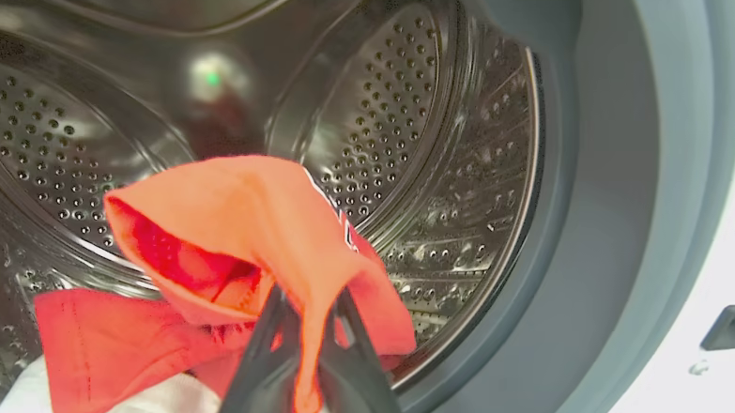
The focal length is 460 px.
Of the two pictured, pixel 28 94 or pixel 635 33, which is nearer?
pixel 635 33

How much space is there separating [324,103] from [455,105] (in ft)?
0.439

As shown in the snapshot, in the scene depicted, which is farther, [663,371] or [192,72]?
[192,72]

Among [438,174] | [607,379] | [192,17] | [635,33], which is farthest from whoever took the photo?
[438,174]

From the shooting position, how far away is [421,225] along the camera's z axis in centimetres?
51.7

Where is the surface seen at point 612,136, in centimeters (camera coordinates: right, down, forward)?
(8.0, -2.3, 15.8)

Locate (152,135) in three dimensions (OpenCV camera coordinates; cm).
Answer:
(-21.7, -7.2, 44.8)

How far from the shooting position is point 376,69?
466 millimetres

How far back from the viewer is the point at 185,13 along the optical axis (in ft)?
1.302

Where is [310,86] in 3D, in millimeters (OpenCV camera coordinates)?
(-56, -115, 450)

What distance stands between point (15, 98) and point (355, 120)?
1.093ft

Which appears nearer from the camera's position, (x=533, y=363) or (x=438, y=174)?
(x=533, y=363)

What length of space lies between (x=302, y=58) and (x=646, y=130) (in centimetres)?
34.7

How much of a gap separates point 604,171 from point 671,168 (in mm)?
25

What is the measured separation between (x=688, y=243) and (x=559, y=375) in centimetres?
7.3

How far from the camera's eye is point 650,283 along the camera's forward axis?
6.51 inches

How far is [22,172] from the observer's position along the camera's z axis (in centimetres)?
43.9

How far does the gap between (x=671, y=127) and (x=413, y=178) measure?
395 millimetres

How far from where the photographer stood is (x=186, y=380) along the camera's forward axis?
0.795ft

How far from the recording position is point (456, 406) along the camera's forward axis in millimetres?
237

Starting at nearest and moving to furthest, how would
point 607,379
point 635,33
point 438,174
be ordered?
1. point 635,33
2. point 607,379
3. point 438,174

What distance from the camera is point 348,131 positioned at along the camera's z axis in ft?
1.610

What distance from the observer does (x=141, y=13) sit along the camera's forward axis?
0.390 metres
